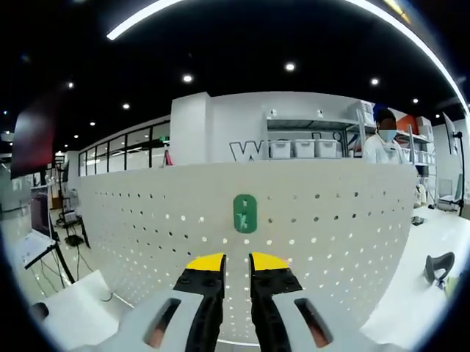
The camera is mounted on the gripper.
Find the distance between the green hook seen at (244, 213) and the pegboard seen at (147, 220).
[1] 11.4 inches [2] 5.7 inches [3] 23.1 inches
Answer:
2
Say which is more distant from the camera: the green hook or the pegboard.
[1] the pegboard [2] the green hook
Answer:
1
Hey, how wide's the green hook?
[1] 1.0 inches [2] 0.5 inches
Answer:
1
